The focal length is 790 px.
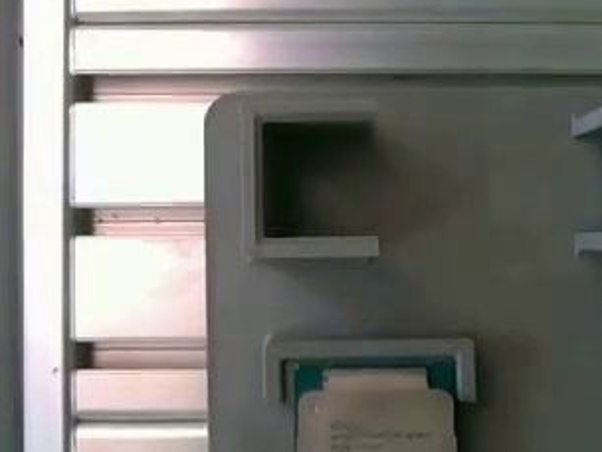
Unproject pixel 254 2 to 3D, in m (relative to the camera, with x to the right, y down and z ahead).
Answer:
(-0.014, -0.067, 0.237)

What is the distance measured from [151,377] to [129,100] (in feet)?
0.275

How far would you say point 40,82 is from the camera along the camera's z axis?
0.780 ft

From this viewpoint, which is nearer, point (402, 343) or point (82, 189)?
point (402, 343)

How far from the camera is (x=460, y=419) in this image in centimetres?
22.8

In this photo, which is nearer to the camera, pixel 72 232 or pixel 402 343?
pixel 402 343

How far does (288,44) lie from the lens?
9.29 inches

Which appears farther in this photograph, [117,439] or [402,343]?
[117,439]

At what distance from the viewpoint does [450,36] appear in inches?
9.24

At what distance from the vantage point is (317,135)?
8.63 inches

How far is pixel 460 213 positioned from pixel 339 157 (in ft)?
0.127

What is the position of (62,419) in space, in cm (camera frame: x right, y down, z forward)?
(-7.1, 5.8, 23.8)

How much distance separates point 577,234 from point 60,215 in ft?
0.501

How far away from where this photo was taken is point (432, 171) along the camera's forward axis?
22.9cm

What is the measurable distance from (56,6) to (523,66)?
0.142 m

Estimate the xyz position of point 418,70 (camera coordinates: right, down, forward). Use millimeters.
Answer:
(35, -47, 235)

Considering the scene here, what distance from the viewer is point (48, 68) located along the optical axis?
0.780 feet

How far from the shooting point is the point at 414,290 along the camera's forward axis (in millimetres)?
228

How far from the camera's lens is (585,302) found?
0.746ft

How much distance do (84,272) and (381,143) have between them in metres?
0.096

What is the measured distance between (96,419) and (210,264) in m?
0.060
